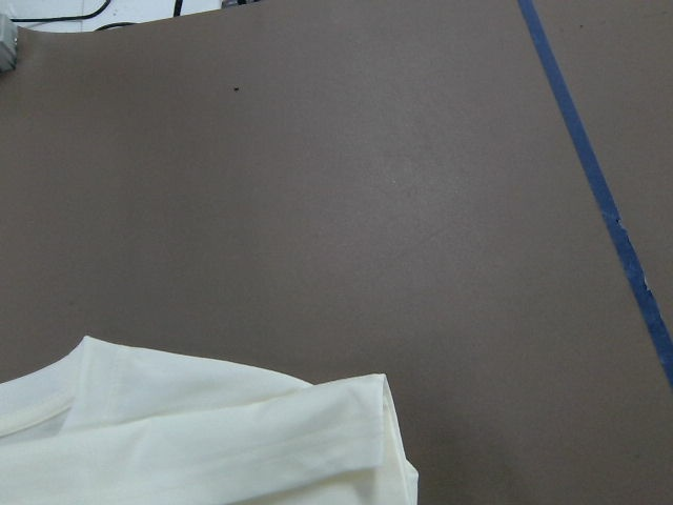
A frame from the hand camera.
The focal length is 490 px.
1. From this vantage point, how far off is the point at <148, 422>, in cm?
26.2 cm
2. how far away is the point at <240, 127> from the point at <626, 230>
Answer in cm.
25.0 cm
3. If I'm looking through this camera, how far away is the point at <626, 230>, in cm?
28.6 cm
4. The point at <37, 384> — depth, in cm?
27.3 cm
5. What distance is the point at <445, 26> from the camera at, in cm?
35.1 cm
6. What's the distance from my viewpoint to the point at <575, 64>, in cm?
33.2 cm
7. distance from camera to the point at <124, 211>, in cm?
31.1 cm
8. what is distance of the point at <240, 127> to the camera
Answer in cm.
33.0 cm
